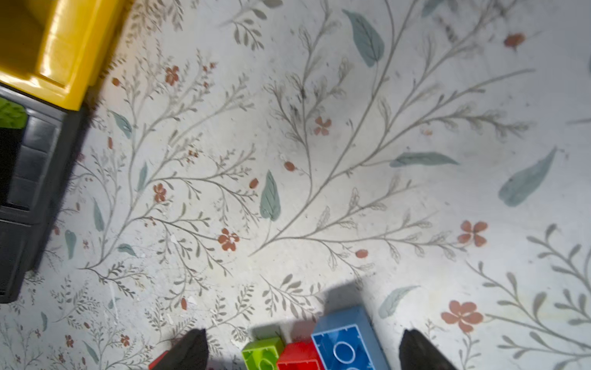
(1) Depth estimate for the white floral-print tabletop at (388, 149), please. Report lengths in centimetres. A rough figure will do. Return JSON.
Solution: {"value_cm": 15}
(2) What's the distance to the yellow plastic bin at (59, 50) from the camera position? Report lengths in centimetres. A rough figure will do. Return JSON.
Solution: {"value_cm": 20}
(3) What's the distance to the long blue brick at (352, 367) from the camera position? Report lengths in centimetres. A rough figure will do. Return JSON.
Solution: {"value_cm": 15}
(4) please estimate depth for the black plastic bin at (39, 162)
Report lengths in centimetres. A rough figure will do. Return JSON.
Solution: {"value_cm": 23}
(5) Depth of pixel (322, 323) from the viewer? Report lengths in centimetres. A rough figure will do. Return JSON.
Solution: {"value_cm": 16}
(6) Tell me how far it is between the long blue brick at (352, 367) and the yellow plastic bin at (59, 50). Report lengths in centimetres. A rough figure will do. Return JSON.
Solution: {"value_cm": 28}
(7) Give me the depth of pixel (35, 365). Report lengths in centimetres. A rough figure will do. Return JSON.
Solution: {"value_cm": 36}
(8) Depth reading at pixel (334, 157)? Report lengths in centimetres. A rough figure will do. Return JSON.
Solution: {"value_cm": 17}
